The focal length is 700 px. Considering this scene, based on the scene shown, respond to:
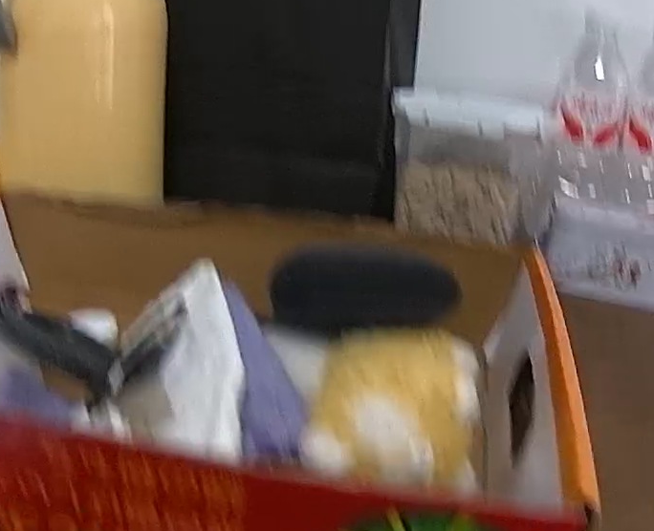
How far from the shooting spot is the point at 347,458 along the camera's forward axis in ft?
0.675

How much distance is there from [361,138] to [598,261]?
0.688 feet

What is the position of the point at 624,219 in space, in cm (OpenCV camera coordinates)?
(22.6, -4.1, 51.1)

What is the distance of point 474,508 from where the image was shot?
0.160 metres

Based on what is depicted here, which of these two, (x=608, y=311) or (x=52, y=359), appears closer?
(x=52, y=359)

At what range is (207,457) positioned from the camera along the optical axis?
17.2 centimetres

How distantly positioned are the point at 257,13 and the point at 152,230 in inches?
10.33

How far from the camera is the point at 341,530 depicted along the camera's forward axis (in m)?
0.169

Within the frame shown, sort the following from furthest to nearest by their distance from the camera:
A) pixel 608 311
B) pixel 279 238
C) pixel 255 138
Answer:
pixel 255 138
pixel 608 311
pixel 279 238

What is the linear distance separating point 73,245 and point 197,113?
0.236 metres

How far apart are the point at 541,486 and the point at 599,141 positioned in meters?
0.440

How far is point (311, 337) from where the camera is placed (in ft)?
0.920

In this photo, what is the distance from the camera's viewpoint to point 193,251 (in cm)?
40.3

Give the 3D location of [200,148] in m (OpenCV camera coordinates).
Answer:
(-0.111, -0.105, 0.620)

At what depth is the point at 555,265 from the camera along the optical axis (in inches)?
20.80

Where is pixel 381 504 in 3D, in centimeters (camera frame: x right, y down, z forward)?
(1.3, 5.7, 16.4)

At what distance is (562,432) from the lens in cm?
20.3

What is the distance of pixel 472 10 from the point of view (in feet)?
2.038

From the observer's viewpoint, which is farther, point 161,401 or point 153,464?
point 161,401

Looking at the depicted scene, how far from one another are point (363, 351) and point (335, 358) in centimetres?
1.9

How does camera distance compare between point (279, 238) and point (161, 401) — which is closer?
point (161, 401)

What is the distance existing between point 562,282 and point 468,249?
189 mm

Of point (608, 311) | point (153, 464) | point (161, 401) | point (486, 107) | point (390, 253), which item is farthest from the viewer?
point (486, 107)
